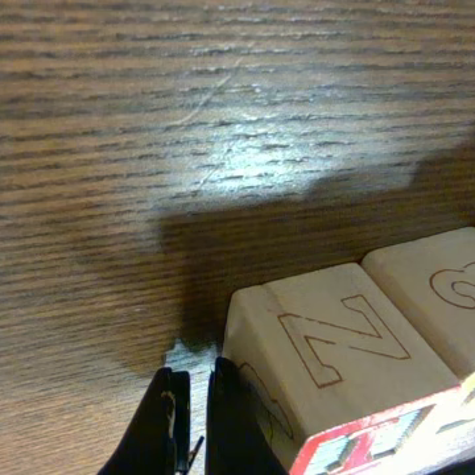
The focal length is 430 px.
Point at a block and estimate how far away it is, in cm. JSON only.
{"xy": [347, 376], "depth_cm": 7.0}
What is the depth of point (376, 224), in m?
0.09
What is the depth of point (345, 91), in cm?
6.3
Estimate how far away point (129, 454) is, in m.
0.06
